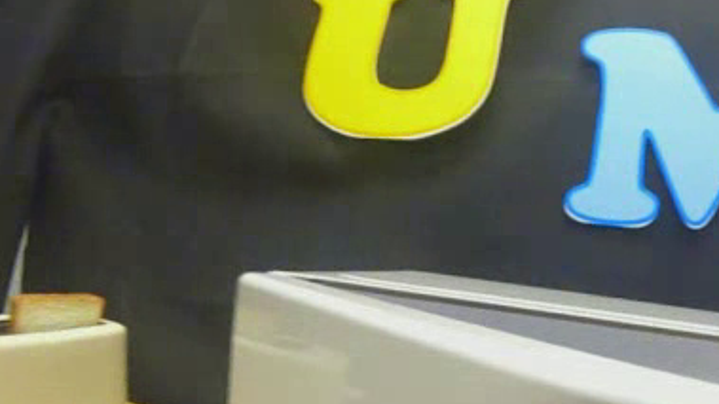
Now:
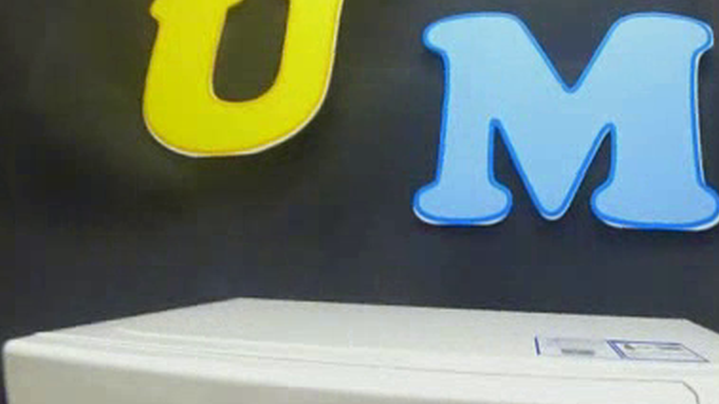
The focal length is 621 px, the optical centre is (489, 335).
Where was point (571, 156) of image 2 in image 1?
[716, 171]
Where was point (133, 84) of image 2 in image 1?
[294, 63]
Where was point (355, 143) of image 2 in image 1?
[512, 139]
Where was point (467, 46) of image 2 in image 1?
[623, 59]
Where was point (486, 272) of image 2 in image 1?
[632, 271]
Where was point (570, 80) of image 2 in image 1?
[718, 100]
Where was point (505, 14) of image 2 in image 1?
[659, 32]
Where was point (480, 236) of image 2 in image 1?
[628, 237]
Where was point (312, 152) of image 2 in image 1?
[470, 144]
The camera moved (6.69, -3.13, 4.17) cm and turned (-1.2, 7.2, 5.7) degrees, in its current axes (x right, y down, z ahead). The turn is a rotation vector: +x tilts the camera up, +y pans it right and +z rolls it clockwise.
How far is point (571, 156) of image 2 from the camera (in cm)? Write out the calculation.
Match in image 1: (716, 171)
Lens distortion: too large to triangulate
Depth by eye ≈ 63.8 cm
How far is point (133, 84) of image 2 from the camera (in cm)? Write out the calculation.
Match in image 1: (294, 63)
Lens distortion: too large to triangulate
Depth by eye ≈ 65.9 cm
